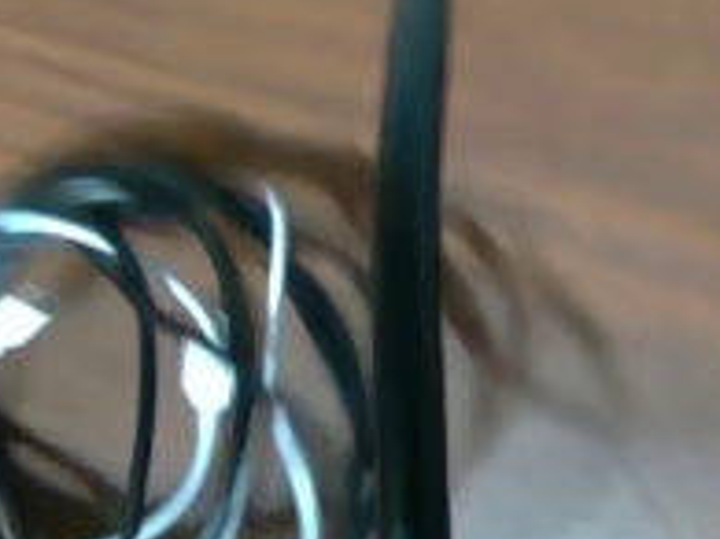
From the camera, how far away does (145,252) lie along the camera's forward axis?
327 millimetres

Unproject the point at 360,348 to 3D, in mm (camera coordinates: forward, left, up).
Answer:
(303, 0, -20)

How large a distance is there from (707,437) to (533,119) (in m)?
0.086

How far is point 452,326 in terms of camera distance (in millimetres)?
296

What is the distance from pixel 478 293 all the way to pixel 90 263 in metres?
0.109

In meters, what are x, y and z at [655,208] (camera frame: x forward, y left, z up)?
(0.279, -0.069, 0.014)

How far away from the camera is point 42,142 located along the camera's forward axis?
1.119ft

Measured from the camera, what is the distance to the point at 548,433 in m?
0.286

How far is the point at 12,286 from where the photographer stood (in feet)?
1.121

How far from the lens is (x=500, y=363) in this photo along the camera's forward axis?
0.291 m

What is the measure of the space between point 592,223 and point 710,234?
0.028 meters

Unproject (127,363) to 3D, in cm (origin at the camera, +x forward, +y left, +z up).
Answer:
(32.9, 6.3, -2.6)

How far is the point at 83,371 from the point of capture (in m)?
0.334

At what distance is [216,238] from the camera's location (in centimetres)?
31.9

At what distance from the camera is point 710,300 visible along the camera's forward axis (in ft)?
0.897
